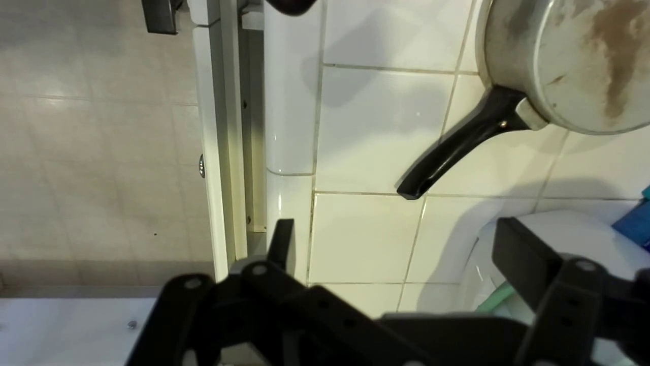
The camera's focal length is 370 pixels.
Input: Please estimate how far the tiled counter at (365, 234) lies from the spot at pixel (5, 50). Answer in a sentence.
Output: The Euclidean distance from the tiled counter at (365, 234) to the spot at pixel (5, 50) measures 133.8cm.
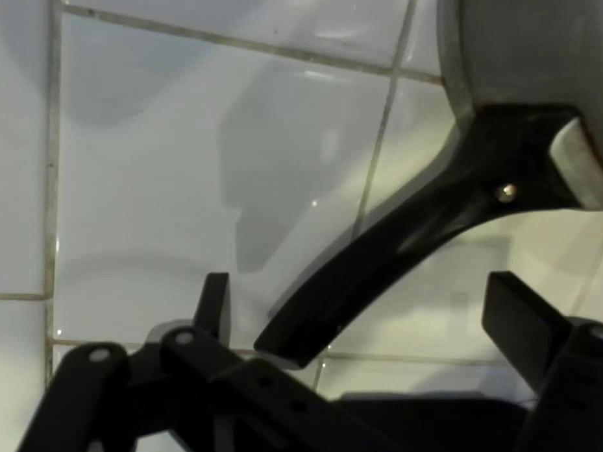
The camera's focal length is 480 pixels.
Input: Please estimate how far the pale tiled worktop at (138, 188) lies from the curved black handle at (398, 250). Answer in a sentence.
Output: The Euclidean distance from the pale tiled worktop at (138, 188) to the curved black handle at (398, 250) measures 8.6cm.
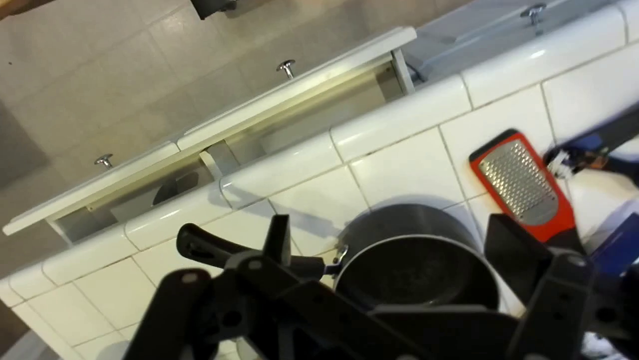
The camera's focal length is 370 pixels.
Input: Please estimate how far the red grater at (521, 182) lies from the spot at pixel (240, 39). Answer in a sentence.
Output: The Euclidean distance from the red grater at (521, 182) to the spot at pixel (240, 39) measures 117.2cm.
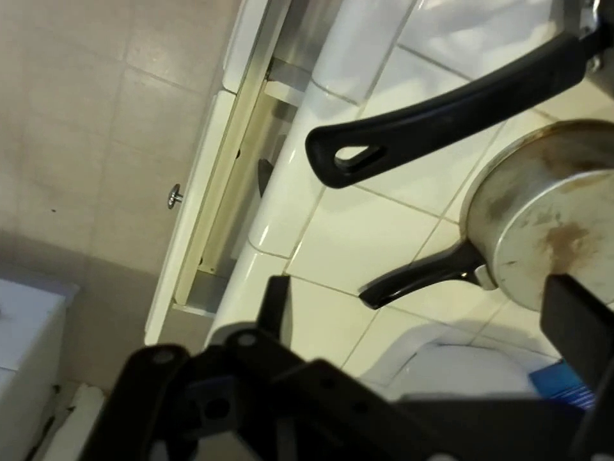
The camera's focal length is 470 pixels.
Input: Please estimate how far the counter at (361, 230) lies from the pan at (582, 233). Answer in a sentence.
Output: The Euclidean distance from the counter at (361, 230) to the pan at (582, 233) measures 17.3cm.
